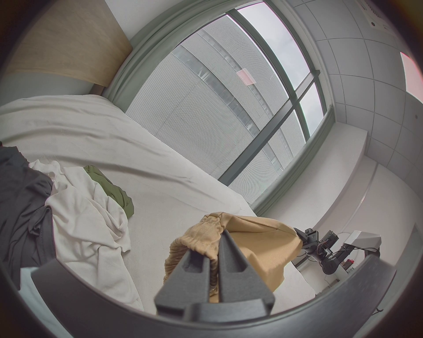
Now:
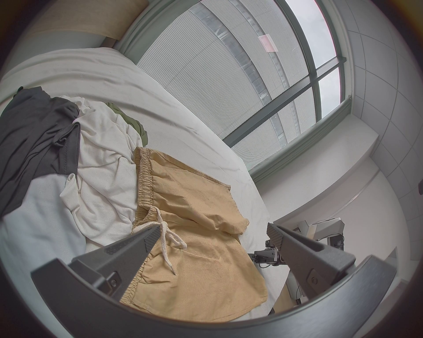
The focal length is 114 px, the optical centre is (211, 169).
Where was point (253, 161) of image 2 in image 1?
[253, 194]
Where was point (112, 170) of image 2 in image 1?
[93, 264]
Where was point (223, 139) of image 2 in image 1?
[219, 178]
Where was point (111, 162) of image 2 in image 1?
[91, 255]
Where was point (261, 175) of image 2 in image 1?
[264, 207]
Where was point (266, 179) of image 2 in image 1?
[270, 210]
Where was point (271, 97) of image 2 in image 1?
[258, 127]
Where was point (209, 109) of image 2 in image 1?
[200, 150]
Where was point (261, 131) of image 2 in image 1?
[256, 163]
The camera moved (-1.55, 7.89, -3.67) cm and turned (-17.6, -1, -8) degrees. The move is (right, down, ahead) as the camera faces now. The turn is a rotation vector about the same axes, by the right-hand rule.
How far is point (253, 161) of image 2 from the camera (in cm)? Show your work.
Match in image 1: (253, 194)
Lens distortion: small
With the camera's turn undone = (253, 194) rotated by (17.6, 1, 8) degrees = (253, 164)
Shift in y = 164 − 161 = 3 px, too small to triangulate
Estimated depth ≈ 180.9 cm
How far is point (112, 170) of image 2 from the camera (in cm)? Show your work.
Match in image 1: (93, 264)
Lens distortion: too large to triangulate
Estimated depth ≈ 15.1 cm
